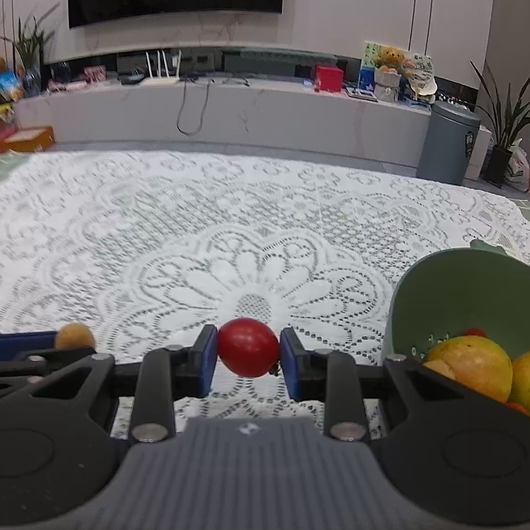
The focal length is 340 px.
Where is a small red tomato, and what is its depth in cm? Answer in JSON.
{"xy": [248, 347], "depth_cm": 13.3}
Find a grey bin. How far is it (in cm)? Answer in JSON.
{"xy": [453, 127], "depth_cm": 123.3}
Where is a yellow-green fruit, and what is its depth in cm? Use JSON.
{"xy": [479, 363], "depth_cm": 16.3}
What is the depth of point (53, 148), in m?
1.70
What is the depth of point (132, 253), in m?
0.32
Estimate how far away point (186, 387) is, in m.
0.10
